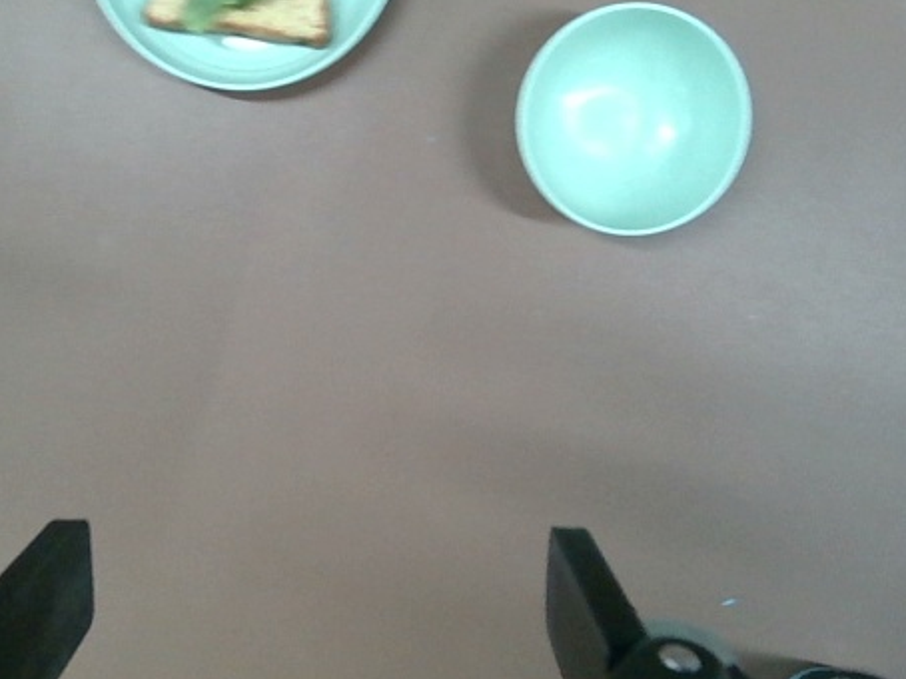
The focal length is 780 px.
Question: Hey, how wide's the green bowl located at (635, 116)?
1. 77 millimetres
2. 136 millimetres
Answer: 2.

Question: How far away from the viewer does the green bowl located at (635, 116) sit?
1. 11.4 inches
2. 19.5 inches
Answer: 2.

